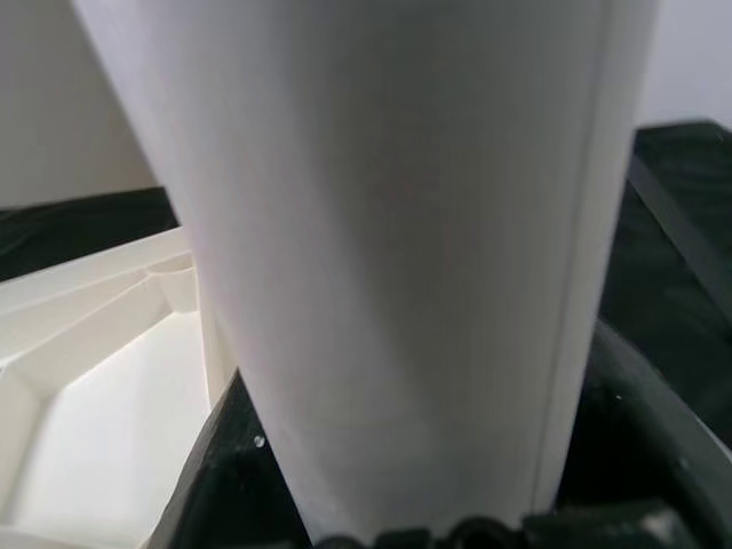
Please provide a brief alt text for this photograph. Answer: White tapered cup close to the camera
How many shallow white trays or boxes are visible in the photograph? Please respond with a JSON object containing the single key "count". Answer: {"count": 1}
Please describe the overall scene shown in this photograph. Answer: A plain white object that narrows towards the bottom, resembling a paper cup, fills the centre of the view. A shallow white tray lies to the left, and dark material is visible on both sides. The background above is a plain, pale grey surface.
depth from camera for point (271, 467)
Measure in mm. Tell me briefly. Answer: Roughly 63 mm.
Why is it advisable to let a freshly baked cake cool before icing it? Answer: The warmth of a freshly baked cake may cause the icing to melt and slide off.
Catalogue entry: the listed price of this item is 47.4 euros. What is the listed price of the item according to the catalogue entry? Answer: The listed price of the item is 47.4 euros.
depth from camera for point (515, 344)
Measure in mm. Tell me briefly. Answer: About 62 mm.
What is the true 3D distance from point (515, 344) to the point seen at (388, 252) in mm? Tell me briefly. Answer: approx 23 mm
